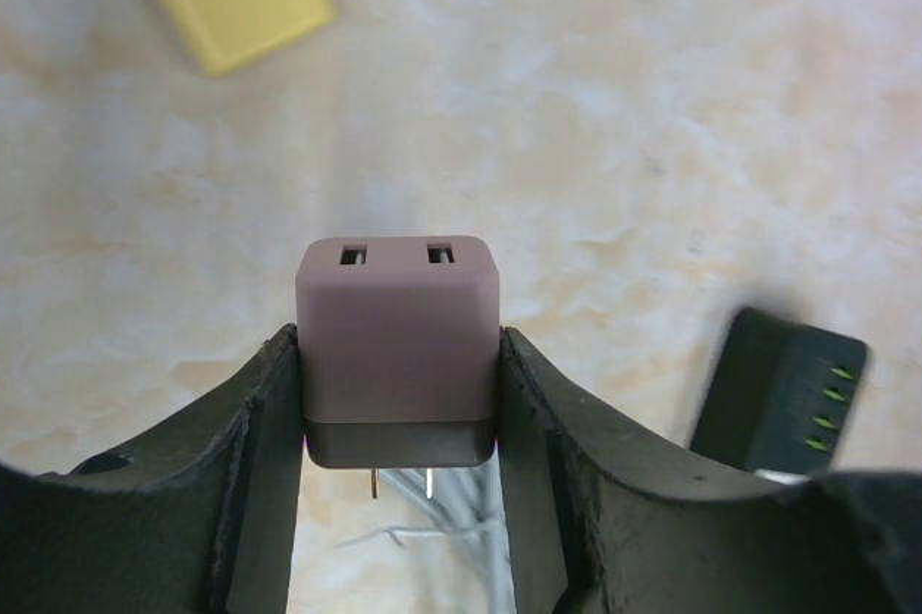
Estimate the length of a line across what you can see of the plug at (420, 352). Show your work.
Actual size ≈ 3.9 cm
Opposite edges: (300, 354), (498, 351)
Size in pixels = √((498 - 300)² + (354 - 351)²) = 198 px
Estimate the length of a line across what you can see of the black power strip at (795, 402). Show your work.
Actual size ≈ 5.5 cm
Opposite edges: (714, 376), (844, 419)
Size in pixels = √((844 - 714)² + (419 - 376)²) = 137 px
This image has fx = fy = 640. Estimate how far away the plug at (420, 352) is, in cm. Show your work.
Distance = focal length · actual size / size in pixels = 640 · 3.9 / 198 = 12.6 cm
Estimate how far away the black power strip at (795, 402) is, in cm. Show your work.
Distance = focal length · actual size / size in pixels = 640 · 5.5 / 137 = 25.7 cm
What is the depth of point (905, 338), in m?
0.309
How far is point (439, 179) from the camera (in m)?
0.220
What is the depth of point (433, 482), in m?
0.237
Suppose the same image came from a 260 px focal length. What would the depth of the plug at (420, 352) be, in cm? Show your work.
Distance = focal length · actual size / size in pixels = 260 · 3.9 / 198 = 5.1 cm
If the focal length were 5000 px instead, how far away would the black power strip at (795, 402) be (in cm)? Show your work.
Distance = focal length · actual size / size in pixels = 5000 · 5.5 / 137 = 200.7 cm
